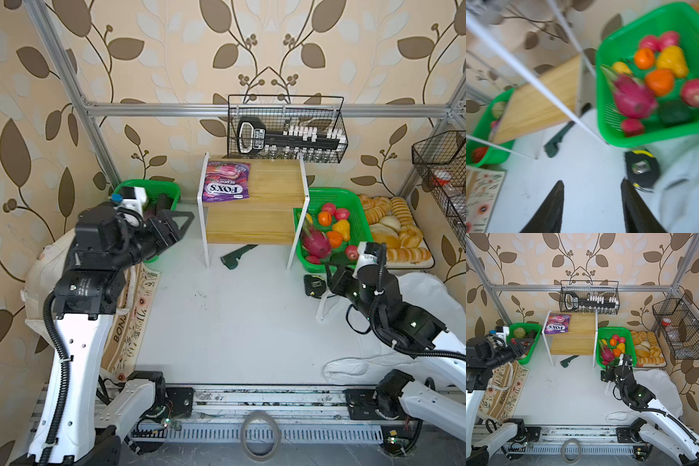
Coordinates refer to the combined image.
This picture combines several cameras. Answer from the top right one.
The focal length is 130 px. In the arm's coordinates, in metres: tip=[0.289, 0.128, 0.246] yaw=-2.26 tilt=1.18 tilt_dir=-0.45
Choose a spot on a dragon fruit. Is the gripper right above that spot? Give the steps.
Dragon fruit: at (634, 98)
Going straight down, the gripper lands at: (650, 206)
Offset right in the picture ≈ 0.029 m, after correcting for the viewing angle (in raw pixels, the point is left of the landing spot)
Offset up in the picture ≈ 0.183 m
Picture right, in the arm's axes = (cos(yaw), sin(yaw)) = (cos(-2.26), sin(-2.26)) = (-0.636, -0.772)
Picture up, in the arm's axes = (-sin(yaw), cos(yaw)) = (0.772, -0.636)
Move = offset right * picture right + offset up * picture up = 0.029 * (-0.636, -0.772) + 0.183 * (0.772, -0.636) = (0.123, -0.139) m
Goal = tip + move = (0.289, 0.128) + (0.123, -0.139) = (0.412, -0.011) m
Length of the move = sqrt(0.123^2 + (-0.139)^2) = 0.186 m
Lined up (within 0.02 m)? 0.186 >= 0.02, so no
